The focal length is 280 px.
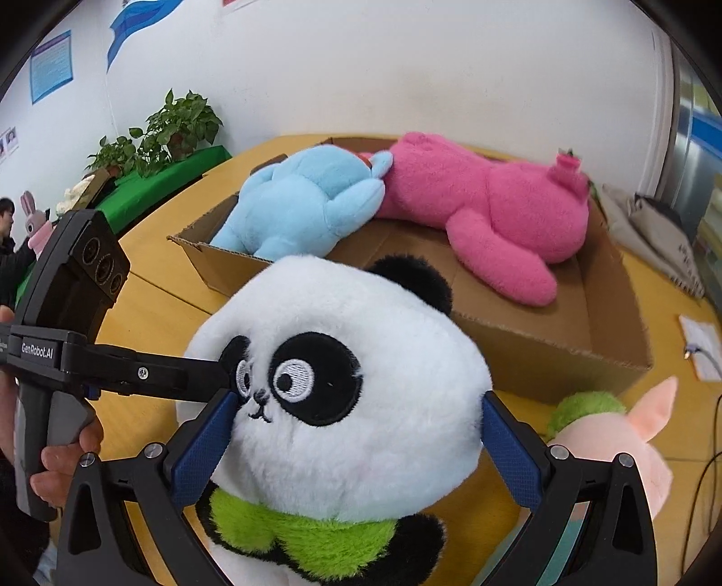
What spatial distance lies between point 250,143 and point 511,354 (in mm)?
1246

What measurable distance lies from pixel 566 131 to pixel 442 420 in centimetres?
87.8

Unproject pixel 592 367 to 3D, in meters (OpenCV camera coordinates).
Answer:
(0.144, 0.035, 0.125)

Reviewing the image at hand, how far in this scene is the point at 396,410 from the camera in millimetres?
88

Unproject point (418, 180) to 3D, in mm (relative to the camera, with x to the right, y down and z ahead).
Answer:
(67, -146, 283)

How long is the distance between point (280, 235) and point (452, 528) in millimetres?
264

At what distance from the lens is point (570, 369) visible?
137mm

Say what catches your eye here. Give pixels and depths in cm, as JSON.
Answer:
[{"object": "green collar", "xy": [331, 542], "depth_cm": 7.8}, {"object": "light blue plush animal", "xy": [307, 208], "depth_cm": 23.8}, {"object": "pink plush animal", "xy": [492, 212], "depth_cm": 26.2}, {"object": "green tuft", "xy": [588, 406], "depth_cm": 11.8}]

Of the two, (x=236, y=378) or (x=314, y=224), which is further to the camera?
(x=314, y=224)

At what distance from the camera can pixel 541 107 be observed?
1.580 ft

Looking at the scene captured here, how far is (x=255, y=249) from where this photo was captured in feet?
0.80

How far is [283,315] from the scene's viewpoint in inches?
4.21

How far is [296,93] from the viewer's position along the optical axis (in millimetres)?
742

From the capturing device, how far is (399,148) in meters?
0.30

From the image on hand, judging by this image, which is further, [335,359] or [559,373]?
[559,373]

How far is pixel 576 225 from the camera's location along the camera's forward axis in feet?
0.71

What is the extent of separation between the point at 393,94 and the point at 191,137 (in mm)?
857

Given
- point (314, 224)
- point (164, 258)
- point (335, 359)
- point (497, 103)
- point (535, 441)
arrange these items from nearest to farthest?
point (535, 441) → point (335, 359) → point (314, 224) → point (164, 258) → point (497, 103)
